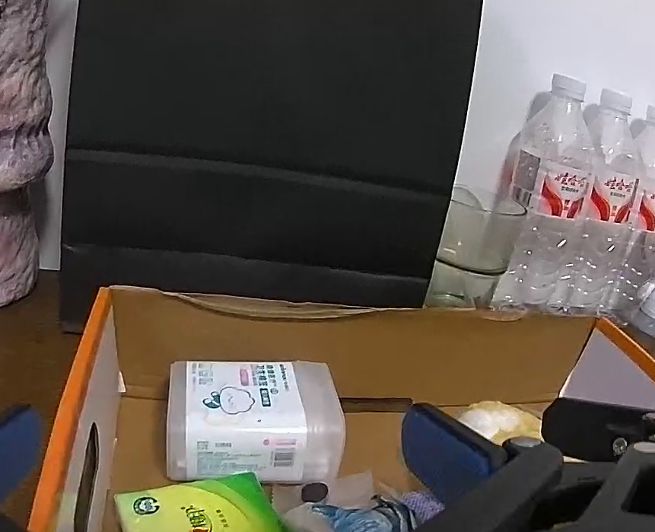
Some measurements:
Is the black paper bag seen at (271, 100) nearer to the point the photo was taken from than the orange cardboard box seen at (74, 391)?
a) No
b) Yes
a) No
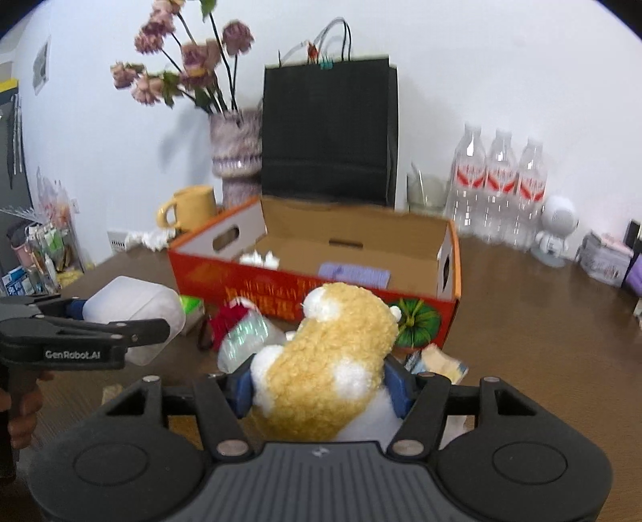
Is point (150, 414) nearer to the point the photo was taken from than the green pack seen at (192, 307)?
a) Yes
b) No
a) Yes
